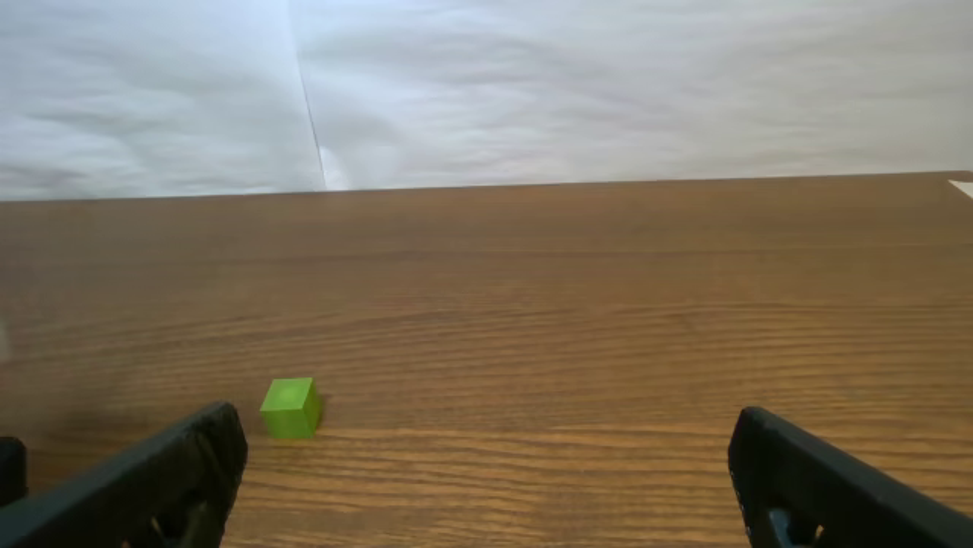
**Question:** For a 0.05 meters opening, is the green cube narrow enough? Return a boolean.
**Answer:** True

